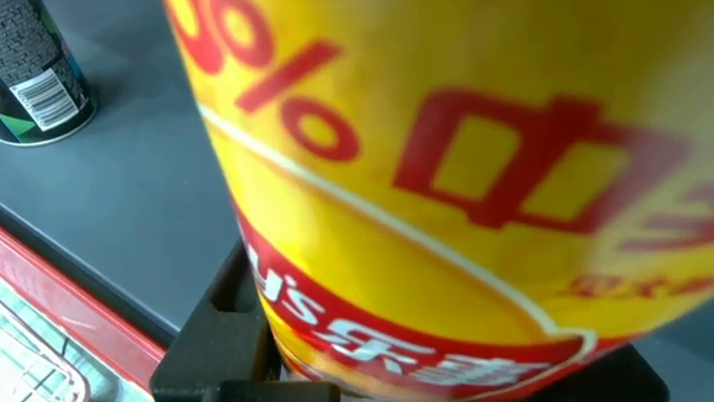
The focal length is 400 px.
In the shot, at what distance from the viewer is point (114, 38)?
33.1cm

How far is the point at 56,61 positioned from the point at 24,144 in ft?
0.19

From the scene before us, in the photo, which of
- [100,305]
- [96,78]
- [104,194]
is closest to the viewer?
[100,305]

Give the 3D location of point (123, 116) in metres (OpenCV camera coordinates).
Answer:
(-0.158, -0.057, 0.281)

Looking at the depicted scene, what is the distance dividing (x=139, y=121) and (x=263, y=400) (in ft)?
0.87

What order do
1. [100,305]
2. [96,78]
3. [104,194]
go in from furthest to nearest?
[96,78] > [104,194] > [100,305]

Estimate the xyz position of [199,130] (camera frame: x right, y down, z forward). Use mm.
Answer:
(-106, -48, 280)

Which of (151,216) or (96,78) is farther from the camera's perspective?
(96,78)

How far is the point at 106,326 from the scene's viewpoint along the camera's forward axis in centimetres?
20.7

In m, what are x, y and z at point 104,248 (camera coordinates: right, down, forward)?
(-0.135, 0.026, 0.222)

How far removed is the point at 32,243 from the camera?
8.88 inches

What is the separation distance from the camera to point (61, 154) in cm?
25.7

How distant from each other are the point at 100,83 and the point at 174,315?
0.638 ft

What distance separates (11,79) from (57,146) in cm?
4.9

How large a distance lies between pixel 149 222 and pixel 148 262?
2.6 centimetres

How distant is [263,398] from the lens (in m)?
0.07

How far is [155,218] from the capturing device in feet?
0.78

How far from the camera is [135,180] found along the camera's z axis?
0.822ft

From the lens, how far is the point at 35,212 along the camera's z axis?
23.1 cm

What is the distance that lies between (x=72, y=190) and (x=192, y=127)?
0.08m

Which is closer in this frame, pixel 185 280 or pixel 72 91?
pixel 185 280

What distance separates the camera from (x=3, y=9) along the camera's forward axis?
0.20 m

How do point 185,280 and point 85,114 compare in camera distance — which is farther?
point 85,114
